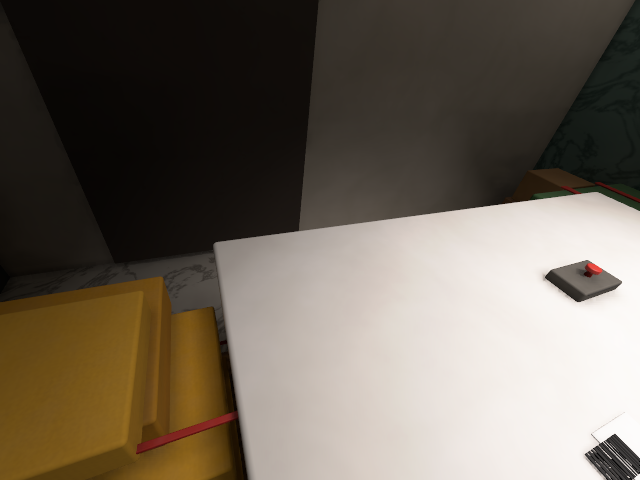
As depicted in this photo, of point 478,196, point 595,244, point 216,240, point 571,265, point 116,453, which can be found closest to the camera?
point 116,453

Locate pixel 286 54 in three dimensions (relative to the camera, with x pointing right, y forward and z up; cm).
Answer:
(-15.4, 130.5, 85.4)

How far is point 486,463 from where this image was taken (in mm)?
443

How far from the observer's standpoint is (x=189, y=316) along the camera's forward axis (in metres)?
0.774

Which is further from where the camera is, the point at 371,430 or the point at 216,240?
the point at 216,240

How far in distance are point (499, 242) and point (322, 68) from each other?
3.888 feet

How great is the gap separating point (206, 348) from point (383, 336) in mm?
435

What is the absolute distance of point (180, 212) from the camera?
1579 mm

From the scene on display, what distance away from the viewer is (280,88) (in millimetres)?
1383

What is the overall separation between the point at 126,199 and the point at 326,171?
1.127m

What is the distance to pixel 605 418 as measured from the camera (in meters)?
0.521

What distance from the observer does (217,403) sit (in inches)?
24.09

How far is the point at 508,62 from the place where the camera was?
1.849 m

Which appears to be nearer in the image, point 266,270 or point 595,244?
point 266,270

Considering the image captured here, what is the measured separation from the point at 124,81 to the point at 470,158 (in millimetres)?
2282

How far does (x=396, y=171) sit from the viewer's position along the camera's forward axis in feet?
6.768

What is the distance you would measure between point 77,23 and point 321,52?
38.40 inches

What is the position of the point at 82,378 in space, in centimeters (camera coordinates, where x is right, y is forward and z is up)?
(-38.0, 45.4, -22.2)

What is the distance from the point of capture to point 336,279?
72.5cm

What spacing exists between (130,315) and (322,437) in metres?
0.422

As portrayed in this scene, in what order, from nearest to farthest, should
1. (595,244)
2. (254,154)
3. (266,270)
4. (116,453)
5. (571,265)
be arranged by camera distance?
(116,453) < (266,270) < (571,265) < (595,244) < (254,154)

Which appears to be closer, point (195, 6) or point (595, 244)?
point (595, 244)

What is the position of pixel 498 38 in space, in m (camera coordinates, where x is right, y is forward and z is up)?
(1.082, 1.720, 1.222)
